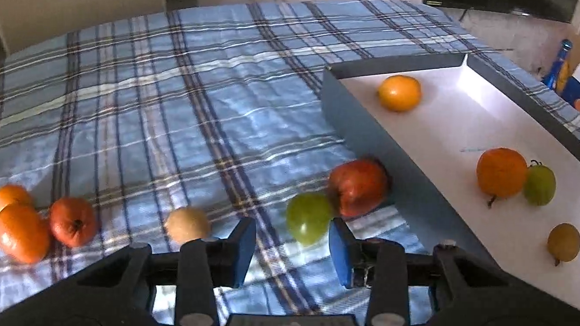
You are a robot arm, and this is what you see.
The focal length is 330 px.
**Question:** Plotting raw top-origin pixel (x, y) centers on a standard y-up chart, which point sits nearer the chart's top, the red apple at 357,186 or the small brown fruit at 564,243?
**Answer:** The small brown fruit

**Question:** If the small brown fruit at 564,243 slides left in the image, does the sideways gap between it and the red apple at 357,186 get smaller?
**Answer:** Yes

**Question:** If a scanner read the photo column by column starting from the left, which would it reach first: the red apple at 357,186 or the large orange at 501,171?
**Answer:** The red apple

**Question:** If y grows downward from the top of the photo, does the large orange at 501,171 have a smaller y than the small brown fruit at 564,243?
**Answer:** Yes

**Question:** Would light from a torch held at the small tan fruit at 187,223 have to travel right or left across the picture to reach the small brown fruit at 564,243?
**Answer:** Right

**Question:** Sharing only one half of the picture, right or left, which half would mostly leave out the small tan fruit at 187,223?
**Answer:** Right

